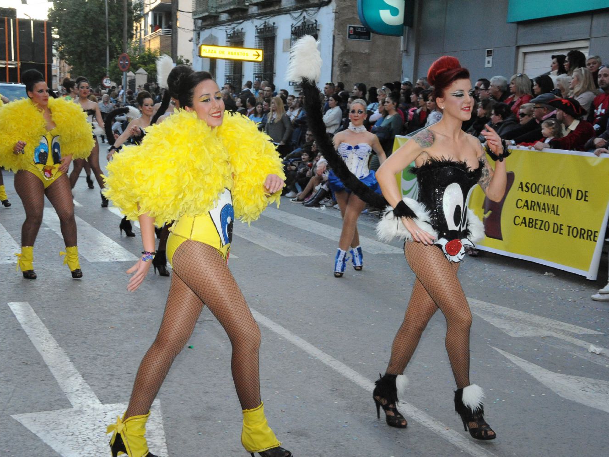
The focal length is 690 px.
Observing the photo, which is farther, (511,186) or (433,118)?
(433,118)

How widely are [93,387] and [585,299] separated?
525 cm

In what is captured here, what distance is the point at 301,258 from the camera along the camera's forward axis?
8758 millimetres

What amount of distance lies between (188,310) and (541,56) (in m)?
13.4

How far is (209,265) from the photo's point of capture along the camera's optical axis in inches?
127

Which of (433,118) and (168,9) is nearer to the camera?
(433,118)

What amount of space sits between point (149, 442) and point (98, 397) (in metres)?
0.72

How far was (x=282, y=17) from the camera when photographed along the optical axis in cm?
2660

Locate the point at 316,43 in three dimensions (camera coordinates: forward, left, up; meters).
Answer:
(4.17, -0.07, 1.12)

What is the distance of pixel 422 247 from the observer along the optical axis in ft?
12.5

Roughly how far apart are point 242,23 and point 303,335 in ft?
88.2

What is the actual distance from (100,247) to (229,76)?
79.0 ft

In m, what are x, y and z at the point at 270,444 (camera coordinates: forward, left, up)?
(3.27, 0.16, -1.02)

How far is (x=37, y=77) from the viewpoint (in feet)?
23.0

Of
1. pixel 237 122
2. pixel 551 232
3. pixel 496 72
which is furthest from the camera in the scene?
pixel 496 72

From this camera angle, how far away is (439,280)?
3.72m

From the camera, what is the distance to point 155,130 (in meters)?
3.33

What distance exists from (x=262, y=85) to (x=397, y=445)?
62.6 feet

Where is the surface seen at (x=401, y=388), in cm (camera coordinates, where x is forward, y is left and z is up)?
(395, -56, -92)

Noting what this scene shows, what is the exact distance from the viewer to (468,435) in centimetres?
386

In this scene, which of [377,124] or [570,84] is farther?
[377,124]

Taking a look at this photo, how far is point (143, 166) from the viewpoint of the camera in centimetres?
324

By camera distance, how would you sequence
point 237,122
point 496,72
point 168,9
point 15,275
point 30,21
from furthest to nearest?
point 168,9 > point 30,21 > point 496,72 > point 15,275 > point 237,122
